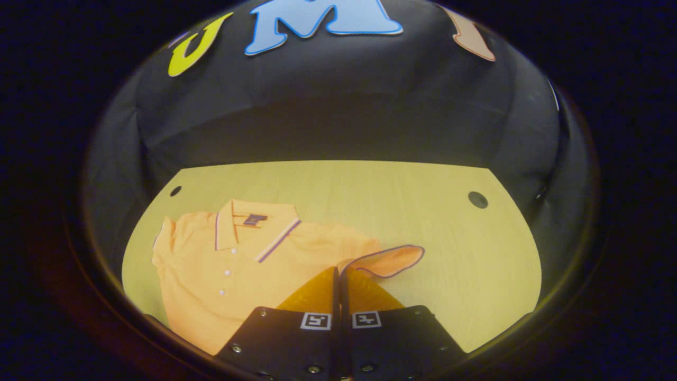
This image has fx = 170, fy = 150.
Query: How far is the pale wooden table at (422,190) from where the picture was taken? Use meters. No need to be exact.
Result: 0.33
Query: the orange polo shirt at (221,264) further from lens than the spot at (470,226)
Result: no
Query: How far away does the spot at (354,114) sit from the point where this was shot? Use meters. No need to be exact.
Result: 0.34
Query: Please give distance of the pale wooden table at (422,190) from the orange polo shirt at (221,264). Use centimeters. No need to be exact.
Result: 41
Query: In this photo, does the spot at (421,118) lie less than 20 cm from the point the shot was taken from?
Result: no
